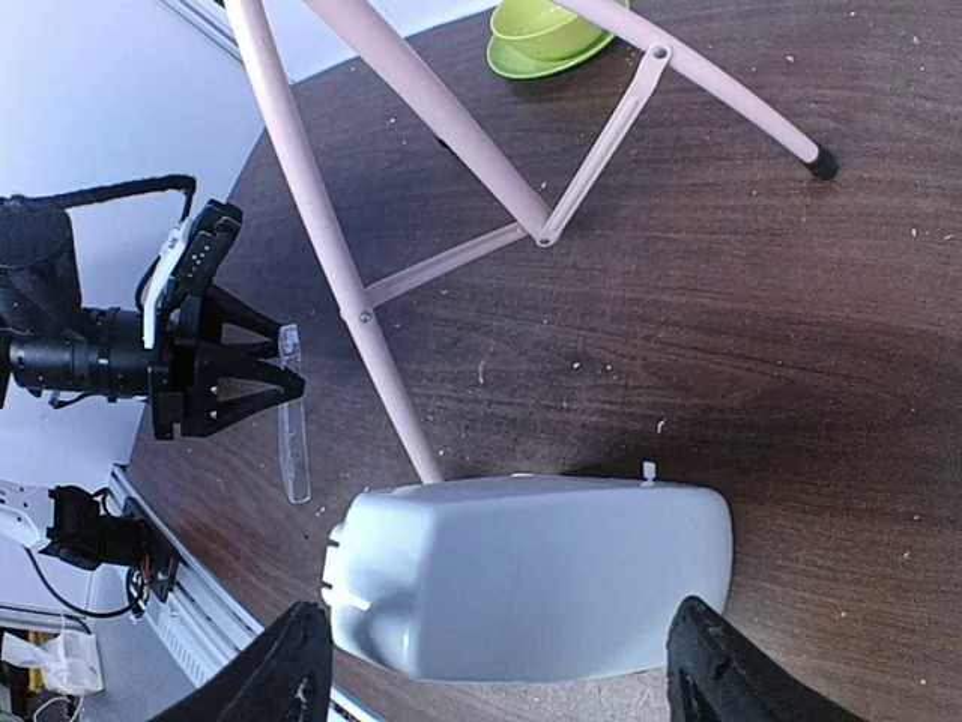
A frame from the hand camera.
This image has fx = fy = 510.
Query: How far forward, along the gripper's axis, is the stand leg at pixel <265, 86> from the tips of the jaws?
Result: 5 in
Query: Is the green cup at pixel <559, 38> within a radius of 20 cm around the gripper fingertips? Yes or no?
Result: No
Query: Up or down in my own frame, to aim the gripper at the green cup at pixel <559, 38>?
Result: Up
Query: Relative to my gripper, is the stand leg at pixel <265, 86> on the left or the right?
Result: Left
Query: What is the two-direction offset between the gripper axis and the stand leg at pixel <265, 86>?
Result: Left: 3 in, up: 5 in
